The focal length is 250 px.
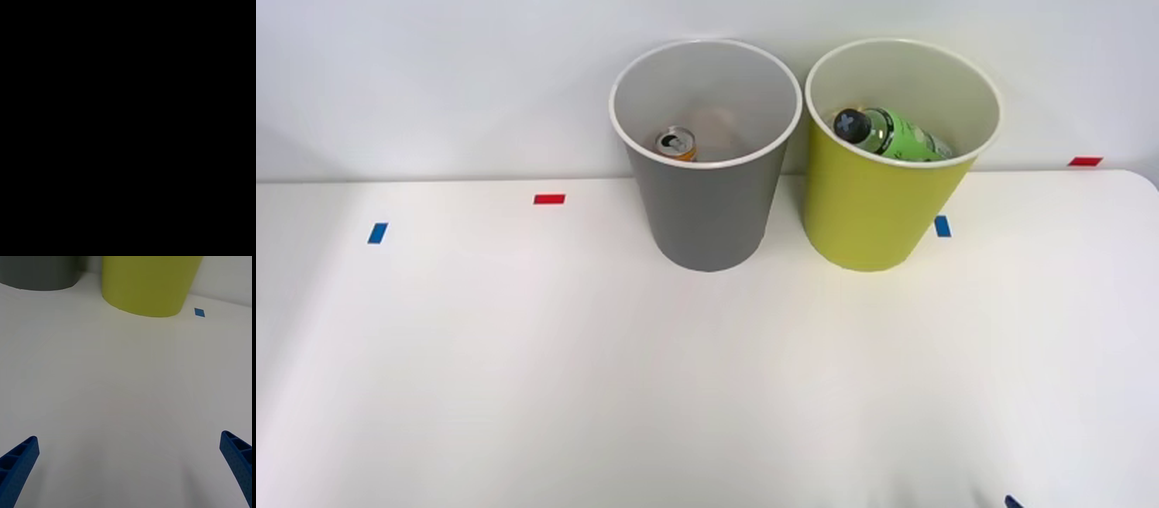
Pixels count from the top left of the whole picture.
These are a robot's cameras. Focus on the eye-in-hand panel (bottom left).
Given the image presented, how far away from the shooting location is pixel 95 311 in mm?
393

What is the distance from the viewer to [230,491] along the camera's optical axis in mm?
190

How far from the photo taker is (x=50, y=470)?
0.590 ft

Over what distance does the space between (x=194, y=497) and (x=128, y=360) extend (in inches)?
6.69

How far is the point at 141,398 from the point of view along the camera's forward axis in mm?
253

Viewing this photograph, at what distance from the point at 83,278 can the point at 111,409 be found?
369mm

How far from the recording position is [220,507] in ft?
0.587

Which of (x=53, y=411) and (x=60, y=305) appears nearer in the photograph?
(x=53, y=411)

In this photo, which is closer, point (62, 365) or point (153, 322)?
point (62, 365)

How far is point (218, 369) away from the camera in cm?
32.0

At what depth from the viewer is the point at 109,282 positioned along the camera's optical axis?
1.318 feet

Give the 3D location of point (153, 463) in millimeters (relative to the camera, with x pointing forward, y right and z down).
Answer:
(197, 21, 65)

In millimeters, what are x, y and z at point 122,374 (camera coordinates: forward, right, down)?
(278, -4, -9)

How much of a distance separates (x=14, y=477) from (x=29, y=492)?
0.062 m

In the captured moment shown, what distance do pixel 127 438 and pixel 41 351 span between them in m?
0.149

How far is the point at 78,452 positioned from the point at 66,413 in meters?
0.041

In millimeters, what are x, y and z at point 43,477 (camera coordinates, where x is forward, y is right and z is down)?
(175, -58, 66)

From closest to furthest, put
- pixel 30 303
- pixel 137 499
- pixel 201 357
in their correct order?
1. pixel 137 499
2. pixel 201 357
3. pixel 30 303

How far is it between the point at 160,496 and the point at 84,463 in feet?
0.199

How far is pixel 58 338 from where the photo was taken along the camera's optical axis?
31.4cm

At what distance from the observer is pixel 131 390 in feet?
0.853

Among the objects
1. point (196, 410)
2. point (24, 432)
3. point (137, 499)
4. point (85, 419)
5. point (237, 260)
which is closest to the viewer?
point (137, 499)

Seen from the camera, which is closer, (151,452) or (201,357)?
(151,452)
